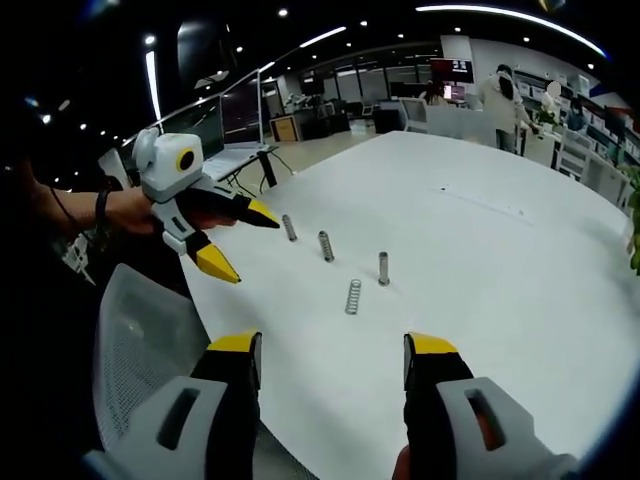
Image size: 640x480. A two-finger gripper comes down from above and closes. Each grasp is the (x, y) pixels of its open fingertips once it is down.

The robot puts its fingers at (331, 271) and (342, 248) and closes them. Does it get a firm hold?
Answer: No

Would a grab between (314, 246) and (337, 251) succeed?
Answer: Yes

